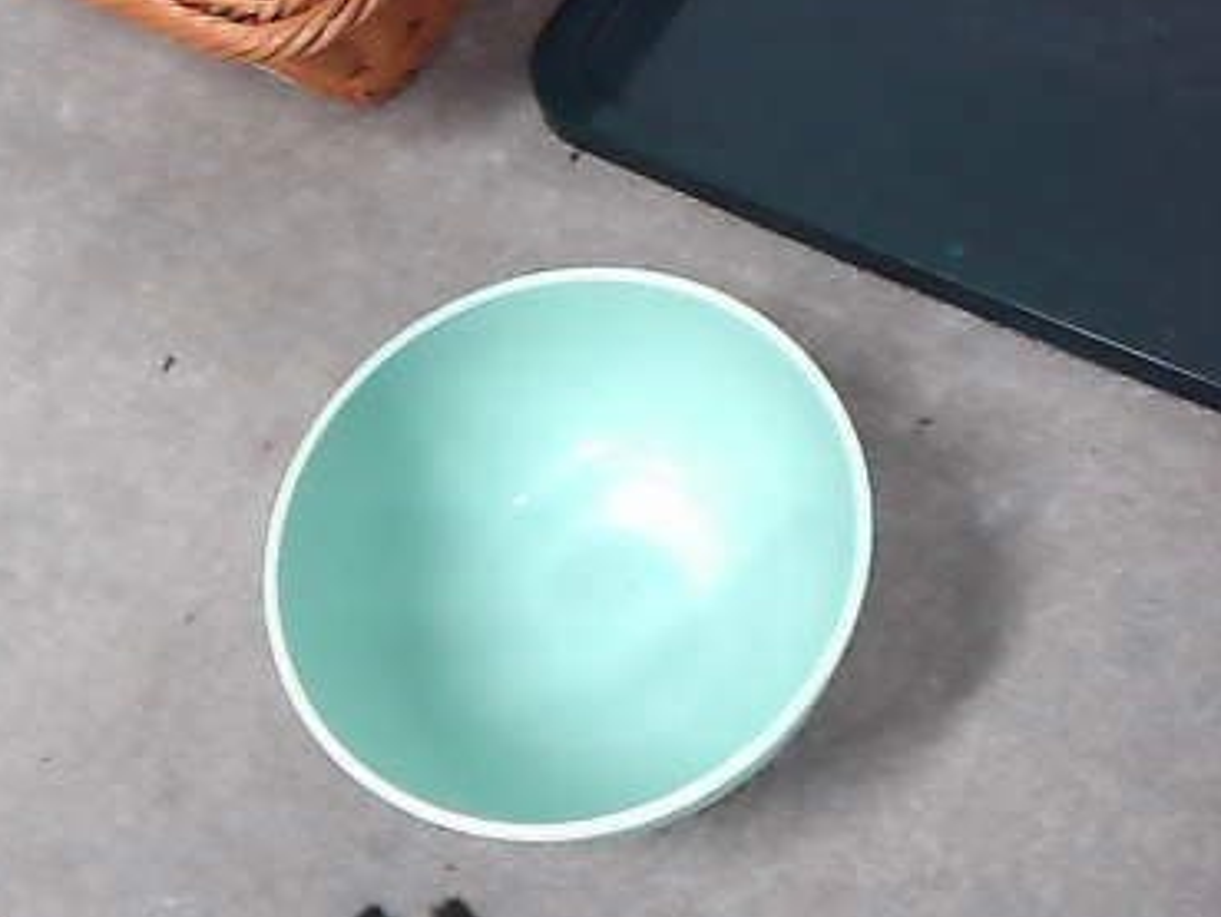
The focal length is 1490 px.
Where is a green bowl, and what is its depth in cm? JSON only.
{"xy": [570, 551], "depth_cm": 34.5}
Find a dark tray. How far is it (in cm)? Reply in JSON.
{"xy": [1043, 71], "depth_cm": 34.9}
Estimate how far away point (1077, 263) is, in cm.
32.9
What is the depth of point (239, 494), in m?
0.387
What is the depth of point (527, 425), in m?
0.335
